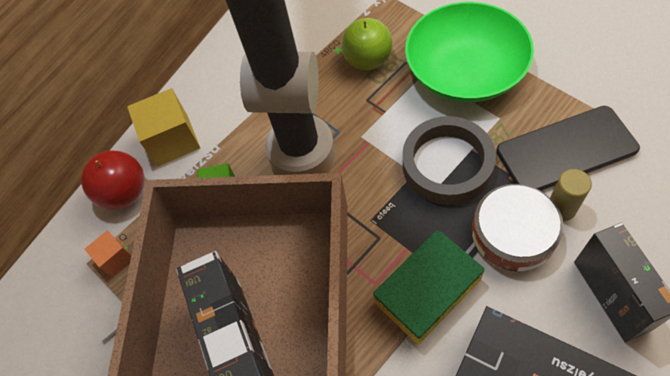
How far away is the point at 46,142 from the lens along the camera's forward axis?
33.98 inches

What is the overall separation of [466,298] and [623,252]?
5.91 inches

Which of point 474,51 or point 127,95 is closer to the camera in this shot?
point 474,51

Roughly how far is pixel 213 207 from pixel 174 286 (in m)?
0.092

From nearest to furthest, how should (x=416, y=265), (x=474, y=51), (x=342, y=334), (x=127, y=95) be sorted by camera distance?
(x=342, y=334) < (x=416, y=265) < (x=474, y=51) < (x=127, y=95)

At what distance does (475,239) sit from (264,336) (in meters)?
0.233

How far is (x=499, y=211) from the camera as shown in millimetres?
575

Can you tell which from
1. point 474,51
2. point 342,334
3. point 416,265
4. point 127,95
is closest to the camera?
point 342,334

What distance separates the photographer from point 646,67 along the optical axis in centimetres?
68.3

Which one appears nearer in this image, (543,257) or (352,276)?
(543,257)

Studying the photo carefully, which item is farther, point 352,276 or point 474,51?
point 474,51

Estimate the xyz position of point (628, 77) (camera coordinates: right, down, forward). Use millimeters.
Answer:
(345, -130, 679)

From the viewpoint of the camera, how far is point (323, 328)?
1.872 feet

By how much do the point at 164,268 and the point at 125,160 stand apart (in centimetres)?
13.0

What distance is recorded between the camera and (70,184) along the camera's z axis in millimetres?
942

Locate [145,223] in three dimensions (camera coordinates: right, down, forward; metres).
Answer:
(-0.185, 0.035, 0.566)

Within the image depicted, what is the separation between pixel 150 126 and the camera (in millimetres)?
650

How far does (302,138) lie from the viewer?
0.603 m

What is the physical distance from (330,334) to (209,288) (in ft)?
0.376

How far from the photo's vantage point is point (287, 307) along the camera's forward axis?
1.918 ft

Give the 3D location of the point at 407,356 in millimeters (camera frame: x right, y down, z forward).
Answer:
(70, 162, 555)

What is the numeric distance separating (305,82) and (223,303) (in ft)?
0.686

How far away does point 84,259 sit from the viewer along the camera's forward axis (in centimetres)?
64.2
